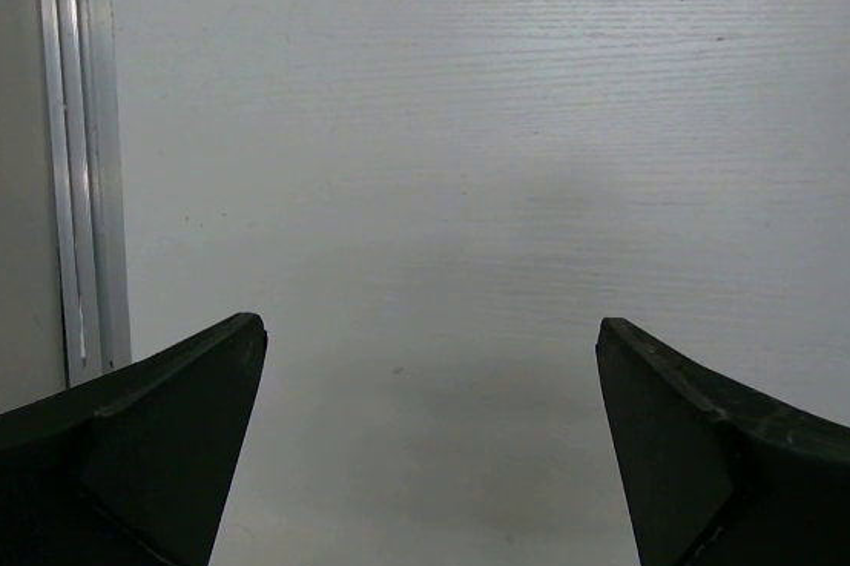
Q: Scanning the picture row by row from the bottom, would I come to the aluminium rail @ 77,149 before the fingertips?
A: no
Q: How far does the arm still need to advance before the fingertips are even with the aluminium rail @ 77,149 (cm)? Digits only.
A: 19.4
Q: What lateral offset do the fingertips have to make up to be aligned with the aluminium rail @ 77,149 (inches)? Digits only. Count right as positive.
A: -8.6
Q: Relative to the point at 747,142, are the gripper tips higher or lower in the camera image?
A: lower
